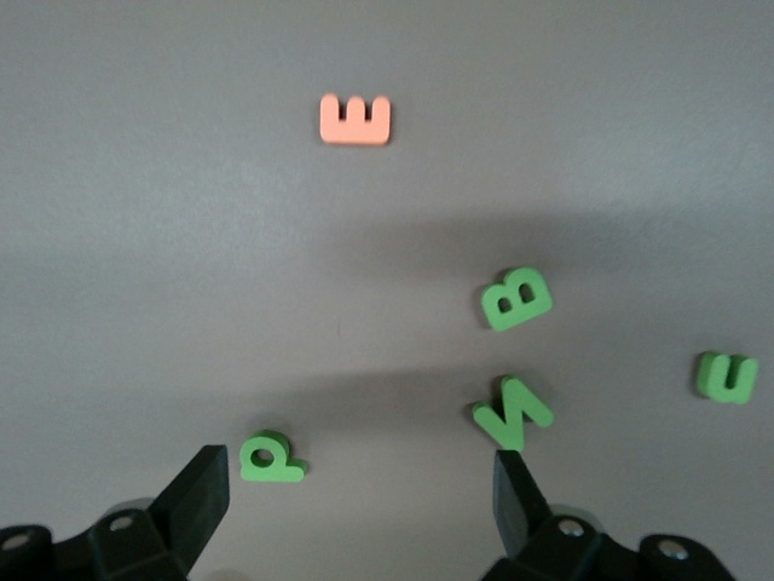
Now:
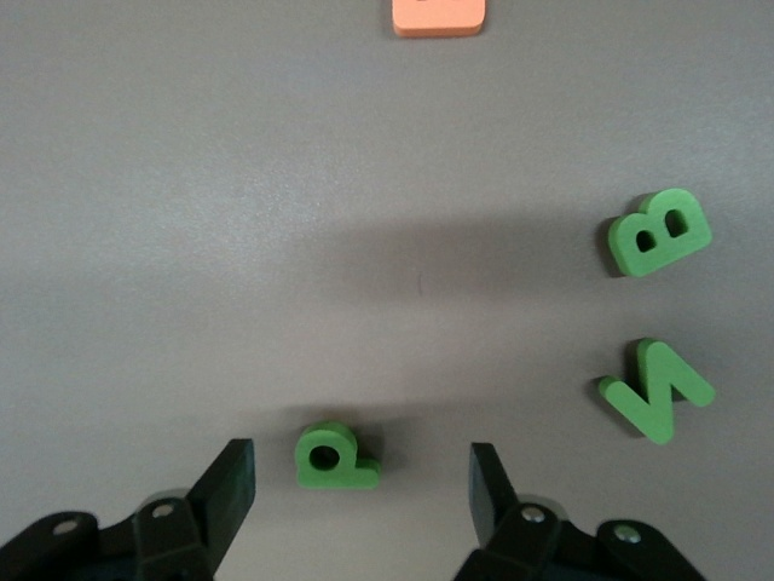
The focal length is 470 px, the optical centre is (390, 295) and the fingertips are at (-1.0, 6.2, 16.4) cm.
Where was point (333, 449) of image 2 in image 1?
[270, 451]
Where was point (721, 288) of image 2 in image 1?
[558, 342]
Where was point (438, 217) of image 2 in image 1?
[354, 278]
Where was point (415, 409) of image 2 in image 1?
[334, 422]
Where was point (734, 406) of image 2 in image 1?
[566, 427]
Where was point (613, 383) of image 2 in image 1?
[481, 407]
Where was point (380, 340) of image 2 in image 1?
[307, 369]
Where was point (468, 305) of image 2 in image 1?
[376, 345]
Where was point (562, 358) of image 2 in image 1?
[446, 387]
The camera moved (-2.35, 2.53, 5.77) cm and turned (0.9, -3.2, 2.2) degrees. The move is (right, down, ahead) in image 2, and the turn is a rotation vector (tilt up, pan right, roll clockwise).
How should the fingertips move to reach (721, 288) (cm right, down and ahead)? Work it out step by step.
Match in image 1: (558, 342)
Lens distortion: small
Corrected for the turn = (558, 342) rotated by (-0.9, 3.2, -2.2) degrees = (590, 343)
Shift in x = 590 - 721 = -131 px
Pixels from centre = 590 - 390 = 200 px
Depth = (focal length * move right - pixels from centre * move ahead) / shift = (470 * (-2.35) - 200 * 5.77) / (-131) = (-1104.5 - 1154) / (-131) = -2258.5 / (-131) = 17.2 cm
Right of the camera = (x - centre x) * depth / focal length = (721 - 390) * 17.2 / 470 = 12.1 cm
Down from the camera = (y - centre y) * depth / focal length = (288 - 295) * 17.2 / 470 = -0.3 cm
Offset = (right, down, depth) - fingertips = (12.1, -0.3, 17.2) - (-1.0, 6.2, 16.4) = (13.1, -6.5, 0.8) cm
Between the fingers? no
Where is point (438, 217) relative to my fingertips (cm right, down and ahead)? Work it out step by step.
Match in image 1: (354, 278)
Lens distortion: small
Corrected for the turn = (354, 278) rotated by (-0.9, 3.2, -2.2) degrees = (380, 286)
Shift in y = 286 - 217 = 69 px
Pixels from centre = 286 - 295 = -9 px
Depth = (focal length * move down - pixels from centre * move ahead) / shift = (470 * 2.53 - (-9) * 5.77) / 69 = (1189.1 - (-51.93)) / 69 = 1241.03 / 69 = 18.0 cm
Right of the camera = (x - centre x) * depth / focal length = (438 - 390) * 18.0 / 470 = 1.8 cm
Down from the camera = (y - centre y) * depth / focal length = (217 - 295) * 18.0 / 470 = -3.0 cm
Offset = (right, down, depth) - fingertips = (1.8, -3.0, 18.0) - (-1.0, 6.2, 16.4) = (2.8, -9.2, 1.6) cm
Between the fingers? no
